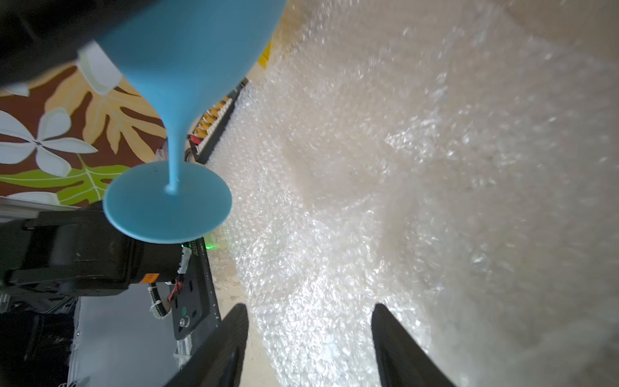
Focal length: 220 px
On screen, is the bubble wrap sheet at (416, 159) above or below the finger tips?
Above.

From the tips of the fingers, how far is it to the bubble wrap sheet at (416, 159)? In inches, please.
About 5.3 in.

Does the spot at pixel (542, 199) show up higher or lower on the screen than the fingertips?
Higher.

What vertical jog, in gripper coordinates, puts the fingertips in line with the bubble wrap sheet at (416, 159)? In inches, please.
Up: 1.3 in.

